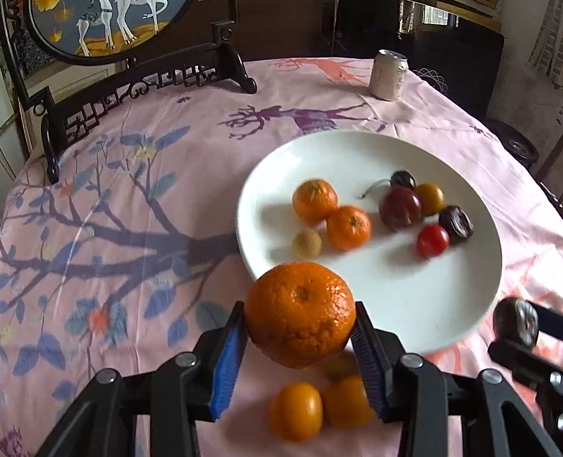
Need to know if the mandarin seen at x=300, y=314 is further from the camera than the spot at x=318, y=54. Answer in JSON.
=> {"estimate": false}
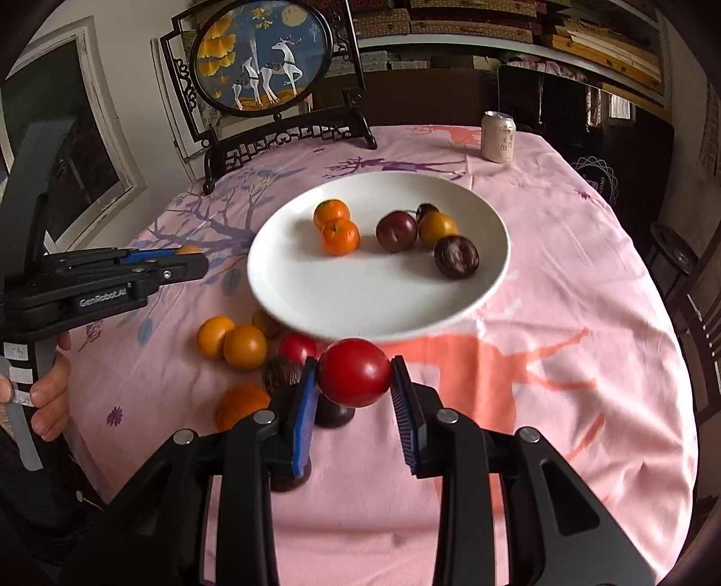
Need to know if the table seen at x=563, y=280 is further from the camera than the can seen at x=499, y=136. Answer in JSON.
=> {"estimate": false}
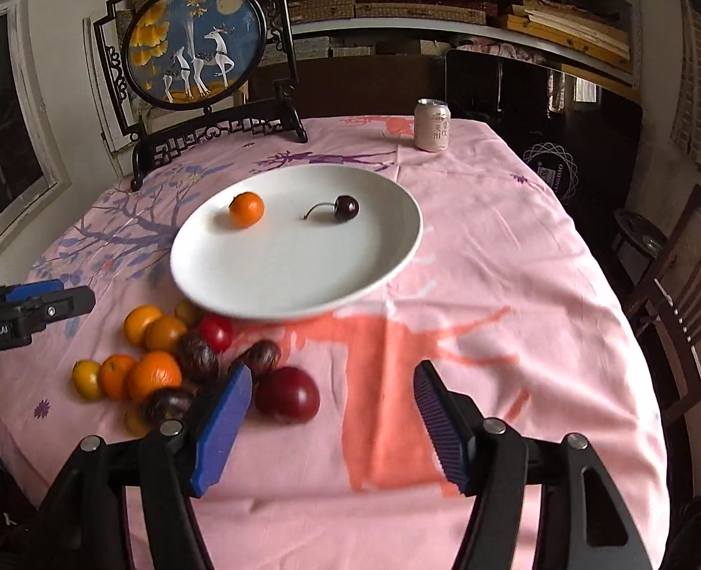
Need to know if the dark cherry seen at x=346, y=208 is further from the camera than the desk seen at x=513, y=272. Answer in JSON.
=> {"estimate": true}
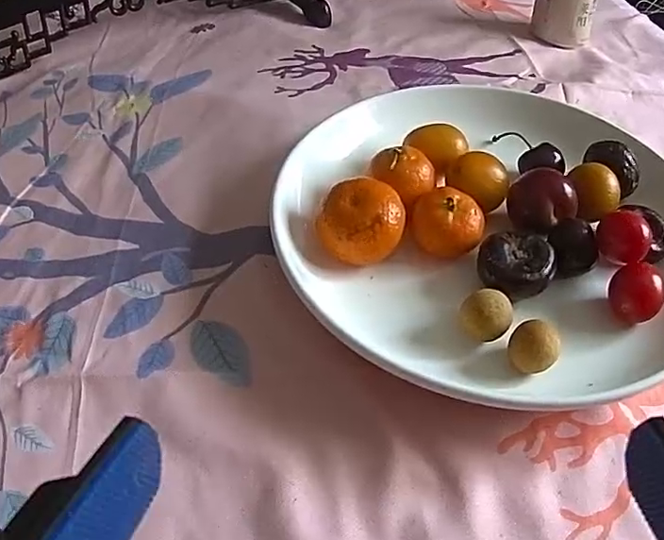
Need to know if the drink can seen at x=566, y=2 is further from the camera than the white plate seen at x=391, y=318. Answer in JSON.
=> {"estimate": true}
